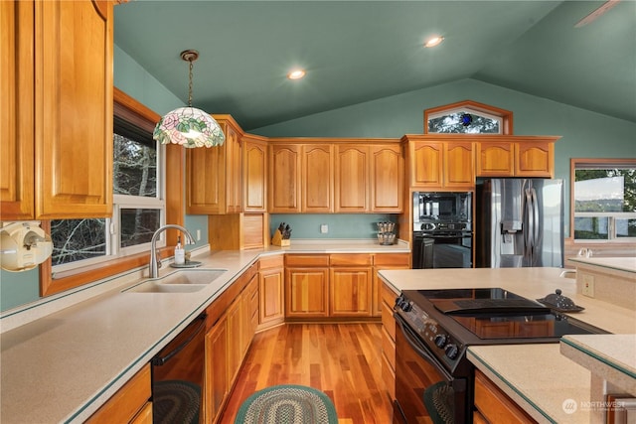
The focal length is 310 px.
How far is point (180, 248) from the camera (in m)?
2.492
